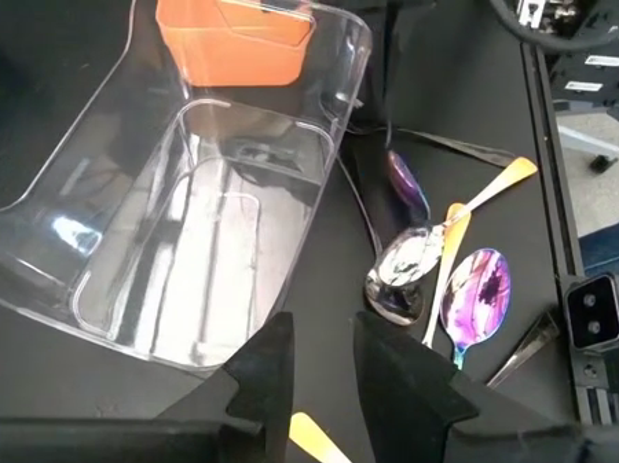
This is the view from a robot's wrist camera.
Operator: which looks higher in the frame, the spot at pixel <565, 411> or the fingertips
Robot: the fingertips
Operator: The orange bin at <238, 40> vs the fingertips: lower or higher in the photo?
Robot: higher
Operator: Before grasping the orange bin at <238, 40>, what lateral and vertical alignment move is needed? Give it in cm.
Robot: 5 cm left / 9 cm up
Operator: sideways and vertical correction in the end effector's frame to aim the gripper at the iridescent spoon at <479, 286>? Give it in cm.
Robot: 13 cm right / 7 cm down
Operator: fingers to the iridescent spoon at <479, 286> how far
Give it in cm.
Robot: 23 cm
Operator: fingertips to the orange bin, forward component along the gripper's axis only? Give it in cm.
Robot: 31 cm
